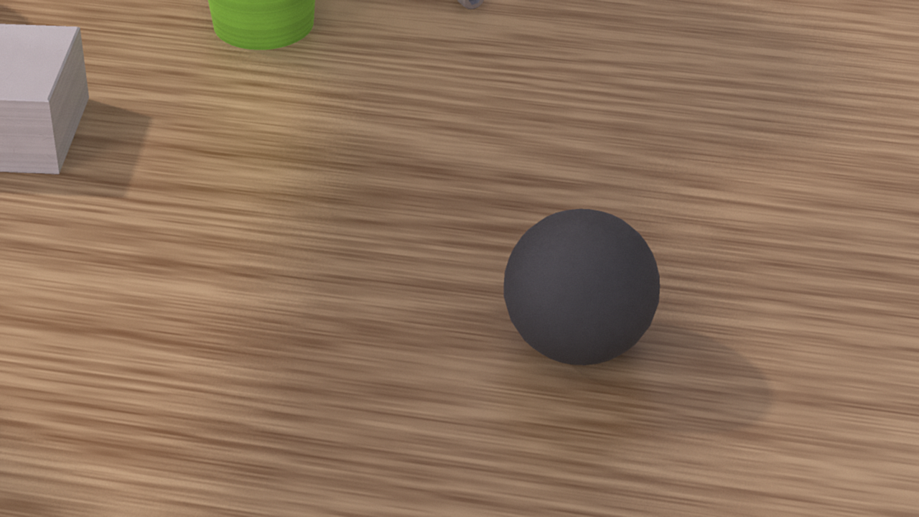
In the depth comparison of the ball at pixel (581, 286) and the surface at (530, 197), the closer one is the ball at pixel (581, 286).
The surface at (605, 298) appears at a camera distance of 76.1 cm.
The depth of the surface at (235, 2) is 95.9 cm.
The distance of the surface at (618, 345) from the ball at pixel (581, 286) is about 2.8 cm.
The surface at (581, 198) and the surface at (719, 501) differ in depth, and the closer of them is the surface at (719, 501).
Between the surface at (797, 118) and the surface at (618, 345), the one closer to the camera is the surface at (618, 345).
